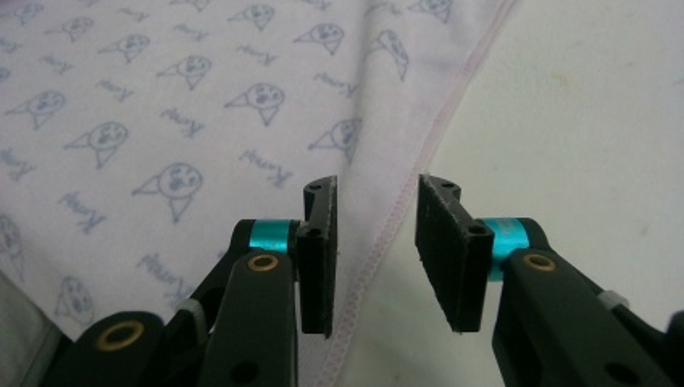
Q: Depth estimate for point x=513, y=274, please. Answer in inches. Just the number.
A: 2.6
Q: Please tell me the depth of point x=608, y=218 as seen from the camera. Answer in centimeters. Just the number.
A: 13.1
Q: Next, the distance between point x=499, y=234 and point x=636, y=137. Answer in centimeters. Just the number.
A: 12.3
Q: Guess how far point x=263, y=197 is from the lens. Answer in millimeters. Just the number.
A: 147
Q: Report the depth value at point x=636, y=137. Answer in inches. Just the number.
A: 5.9
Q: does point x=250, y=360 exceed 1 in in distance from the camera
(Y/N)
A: Y
